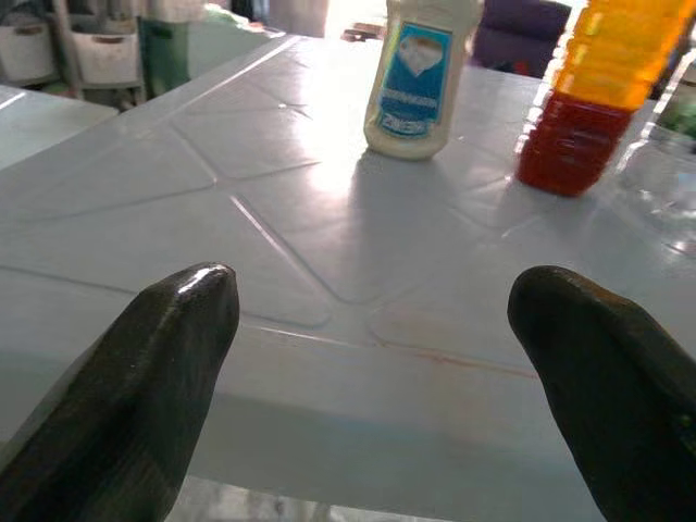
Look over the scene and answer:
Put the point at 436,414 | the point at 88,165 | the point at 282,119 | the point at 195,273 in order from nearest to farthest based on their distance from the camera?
the point at 195,273 → the point at 436,414 → the point at 88,165 → the point at 282,119

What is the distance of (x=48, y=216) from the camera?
0.580 ft

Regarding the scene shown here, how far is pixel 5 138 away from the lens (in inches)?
32.83

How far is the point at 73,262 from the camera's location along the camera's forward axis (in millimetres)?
158

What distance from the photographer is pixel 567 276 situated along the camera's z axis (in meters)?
0.09

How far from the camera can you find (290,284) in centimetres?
16.8

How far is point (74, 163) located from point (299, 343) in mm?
158

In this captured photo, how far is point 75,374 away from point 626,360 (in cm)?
7.9

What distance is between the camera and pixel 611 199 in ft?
1.02

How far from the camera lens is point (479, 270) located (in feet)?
0.66

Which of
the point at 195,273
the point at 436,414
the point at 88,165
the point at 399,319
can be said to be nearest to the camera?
the point at 195,273

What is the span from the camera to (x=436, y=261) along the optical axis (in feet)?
0.66

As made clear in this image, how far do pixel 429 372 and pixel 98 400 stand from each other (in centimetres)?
10.6

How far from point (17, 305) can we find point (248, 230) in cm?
8.6

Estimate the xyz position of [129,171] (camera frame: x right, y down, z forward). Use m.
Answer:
(-0.111, -0.045, 0.220)

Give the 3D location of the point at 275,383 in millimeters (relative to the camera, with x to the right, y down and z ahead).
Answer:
(-22, 36, 129)

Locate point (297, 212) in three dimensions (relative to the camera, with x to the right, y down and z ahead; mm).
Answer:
(-27, -23, 216)

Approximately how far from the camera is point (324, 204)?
0.23m

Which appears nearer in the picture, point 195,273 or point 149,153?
point 195,273

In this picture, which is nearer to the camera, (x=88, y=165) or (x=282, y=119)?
(x=88, y=165)

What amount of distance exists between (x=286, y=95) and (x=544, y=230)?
246 millimetres

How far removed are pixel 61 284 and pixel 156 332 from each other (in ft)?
0.35

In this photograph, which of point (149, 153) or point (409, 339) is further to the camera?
point (149, 153)
